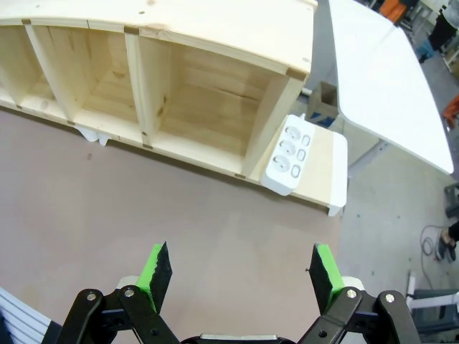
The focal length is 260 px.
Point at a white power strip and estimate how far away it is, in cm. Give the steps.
Pixel: (281, 177)
Edge pixels: (274, 147), (305, 160)
Size in the image = √((305 − 274)² + (160 − 147)²) = 34 px
Actual size ≈ 6.9 cm
Depth = focal length × actual size / size in the image = 260 × 6.9 / 34 = 52.8 cm
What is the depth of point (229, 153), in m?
0.508
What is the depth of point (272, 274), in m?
0.496
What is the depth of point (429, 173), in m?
2.044
